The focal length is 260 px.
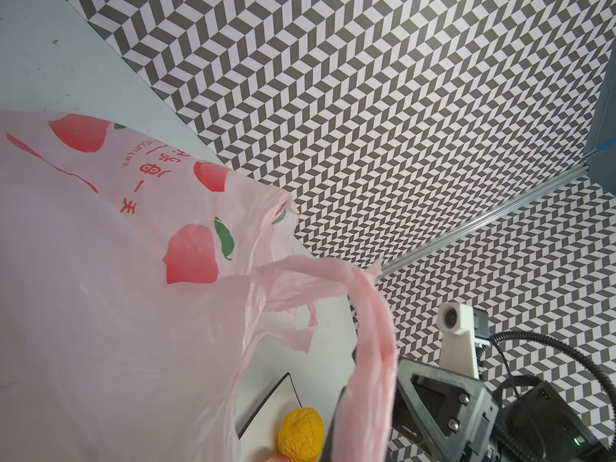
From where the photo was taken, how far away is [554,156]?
74.4 centimetres

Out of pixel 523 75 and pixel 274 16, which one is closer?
pixel 274 16

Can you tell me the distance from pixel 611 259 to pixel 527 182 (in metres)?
0.311

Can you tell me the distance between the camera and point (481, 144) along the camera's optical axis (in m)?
0.679

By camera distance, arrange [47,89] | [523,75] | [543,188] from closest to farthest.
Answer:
[47,89]
[523,75]
[543,188]

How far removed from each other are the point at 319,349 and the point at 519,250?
73.7 cm

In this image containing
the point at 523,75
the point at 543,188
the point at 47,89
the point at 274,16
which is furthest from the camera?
the point at 543,188

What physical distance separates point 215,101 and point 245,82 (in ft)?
0.238

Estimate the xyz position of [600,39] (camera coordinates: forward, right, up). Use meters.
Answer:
(0.528, 0.659, 0.409)

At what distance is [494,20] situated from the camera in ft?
1.609

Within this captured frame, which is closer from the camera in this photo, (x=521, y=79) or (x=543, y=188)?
(x=521, y=79)

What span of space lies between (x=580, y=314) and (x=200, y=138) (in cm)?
106.1

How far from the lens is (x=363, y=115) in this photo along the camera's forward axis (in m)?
0.594

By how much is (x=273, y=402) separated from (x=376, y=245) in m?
0.633

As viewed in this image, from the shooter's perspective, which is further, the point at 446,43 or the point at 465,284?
the point at 465,284

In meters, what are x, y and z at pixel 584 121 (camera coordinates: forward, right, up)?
(0.671, 0.798, 0.299)

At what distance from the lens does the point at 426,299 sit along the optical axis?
35.08 inches

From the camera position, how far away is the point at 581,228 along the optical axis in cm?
72.2

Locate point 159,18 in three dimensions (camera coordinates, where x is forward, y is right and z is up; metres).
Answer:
(0.471, -0.236, 0.321)

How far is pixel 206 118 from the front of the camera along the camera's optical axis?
573 millimetres

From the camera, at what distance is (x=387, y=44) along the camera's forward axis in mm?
505

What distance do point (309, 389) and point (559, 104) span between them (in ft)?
2.989

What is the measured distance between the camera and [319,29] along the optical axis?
0.484m
